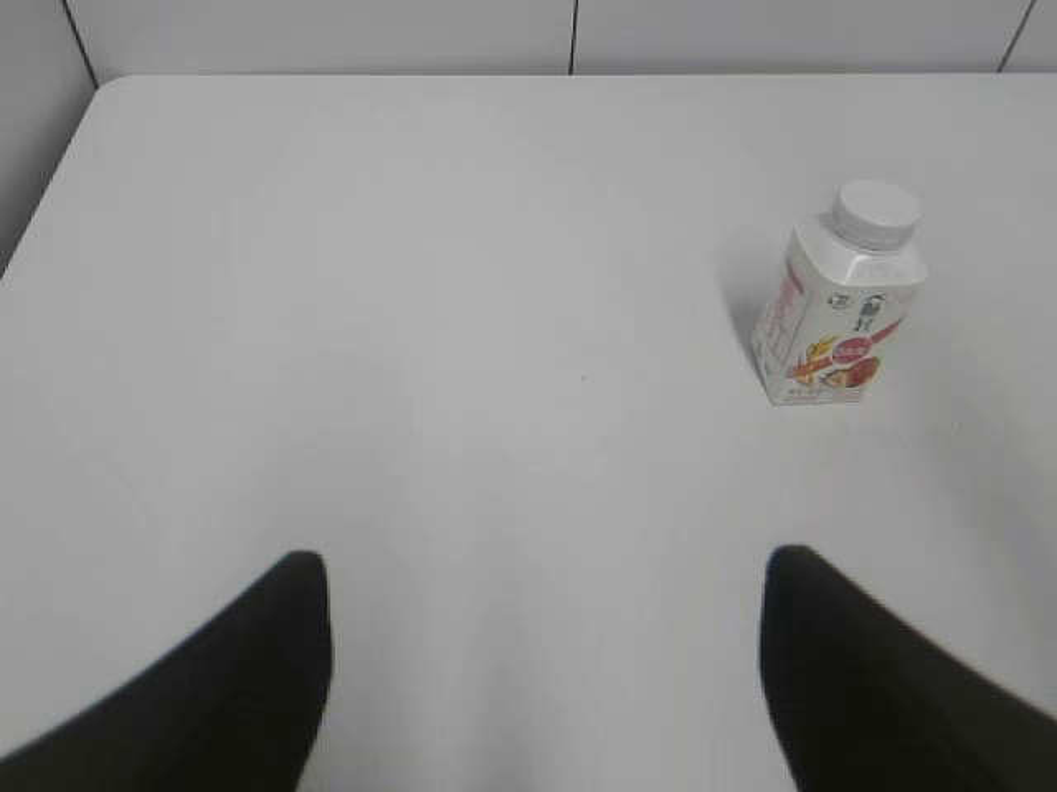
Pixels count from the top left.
Prompt: Give me a length estimate for the bottle at pixel (833,320). Measure in cm. Answer in a sentence.
Response: Measured along its longest side, the bottle at pixel (833,320) is about 12.5 cm.

